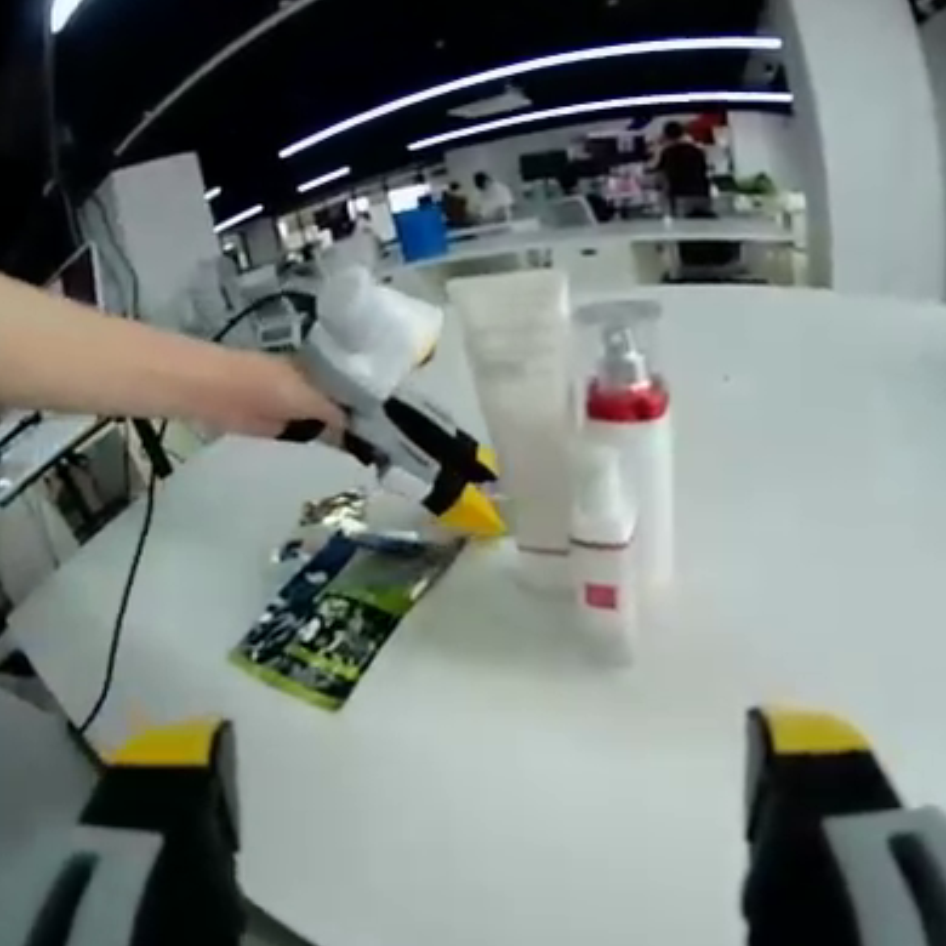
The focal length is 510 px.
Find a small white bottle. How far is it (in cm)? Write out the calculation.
Location: (600, 510)
Endpoints: (570, 554), (633, 551)
Size in pixels = sqrt((633 - 570)**2 + (554 - 551)**2) = 63 px
Physical size ~ 2.8 cm
Distance = focal length * physical size / size in pixels = 510 * 2.8 / 63 = 22.7 cm
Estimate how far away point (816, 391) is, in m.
0.464
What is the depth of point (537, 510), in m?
0.279
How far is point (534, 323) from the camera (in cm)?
22.8
